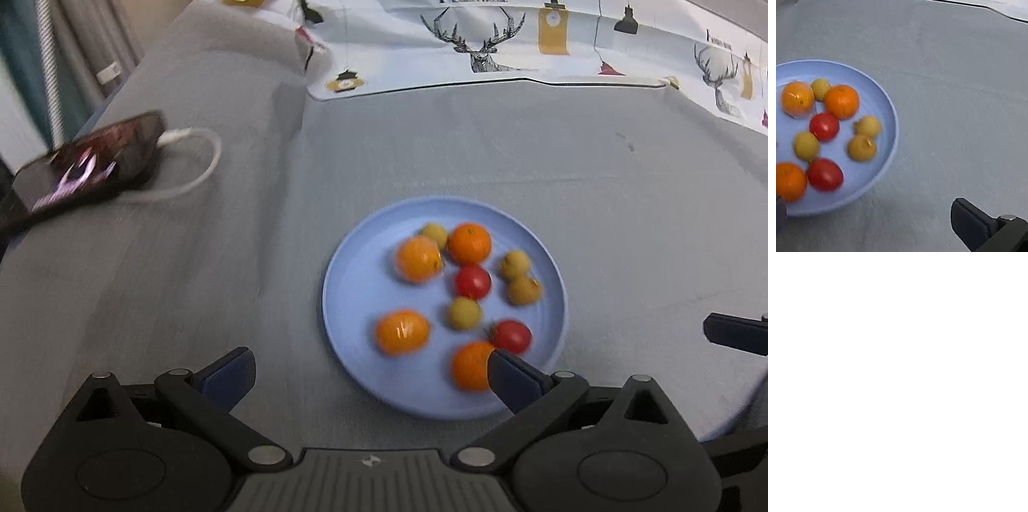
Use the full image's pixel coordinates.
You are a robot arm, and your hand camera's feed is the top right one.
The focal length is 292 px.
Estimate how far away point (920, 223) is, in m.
0.257
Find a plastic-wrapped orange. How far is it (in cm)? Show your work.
Position in the image: (797, 99)
Endpoints: (795, 81), (798, 117)
Size in the image = √((798 − 795)² + (117 − 81)²) = 36 px
Physical size ≈ 4.0 cm
Distance from the camera = focal length × physical size / size in the image = 292 × 4.0 / 36 = 32.4 cm
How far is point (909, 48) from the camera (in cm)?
40.9
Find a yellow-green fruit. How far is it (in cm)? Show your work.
Position in the image: (806, 145)
Endpoints: (802, 160), (811, 133)
Size in the image = √((811 − 802)² + (160 − 133)²) = 28 px
Physical size ≈ 2.9 cm
Distance from the camera = focal length × physical size / size in the image = 292 × 2.9 / 28 = 30.2 cm
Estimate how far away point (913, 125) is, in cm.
32.6
